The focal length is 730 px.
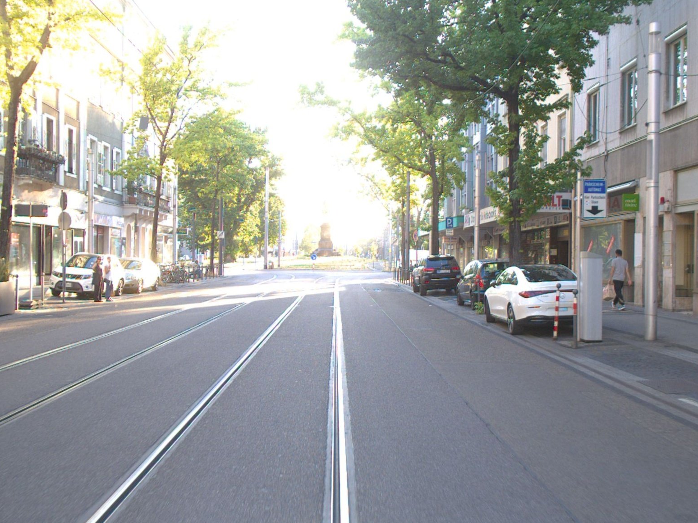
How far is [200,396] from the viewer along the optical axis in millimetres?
8069

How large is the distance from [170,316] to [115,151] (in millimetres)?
28072

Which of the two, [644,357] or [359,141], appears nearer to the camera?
[644,357]

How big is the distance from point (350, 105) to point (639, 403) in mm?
31399

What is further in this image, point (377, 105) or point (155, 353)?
point (377, 105)

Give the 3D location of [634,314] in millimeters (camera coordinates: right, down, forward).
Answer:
(7619, 1348, 19500)

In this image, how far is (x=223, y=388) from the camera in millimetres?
8838

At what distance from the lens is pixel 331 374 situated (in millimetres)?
9941

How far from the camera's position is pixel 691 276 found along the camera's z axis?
2138 centimetres

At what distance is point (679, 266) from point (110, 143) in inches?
1320

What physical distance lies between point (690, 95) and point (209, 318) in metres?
13.9

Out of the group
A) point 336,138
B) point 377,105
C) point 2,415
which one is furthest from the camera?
point 377,105

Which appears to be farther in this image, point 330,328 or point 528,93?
point 528,93

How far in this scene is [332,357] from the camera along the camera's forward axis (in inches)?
453

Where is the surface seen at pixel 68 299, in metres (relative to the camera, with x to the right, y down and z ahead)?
(-9.94, 1.29, 25.77)

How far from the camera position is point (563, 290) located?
14987 mm

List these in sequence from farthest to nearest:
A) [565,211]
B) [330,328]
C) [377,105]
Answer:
[377,105], [565,211], [330,328]

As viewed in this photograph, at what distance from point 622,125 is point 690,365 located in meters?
14.9

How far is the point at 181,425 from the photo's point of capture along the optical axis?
6819mm

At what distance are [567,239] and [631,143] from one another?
911 cm

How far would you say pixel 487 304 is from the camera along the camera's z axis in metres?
19.6

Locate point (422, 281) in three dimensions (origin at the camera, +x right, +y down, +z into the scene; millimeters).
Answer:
(3390, 883, 33775)

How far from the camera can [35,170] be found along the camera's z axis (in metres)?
31.0
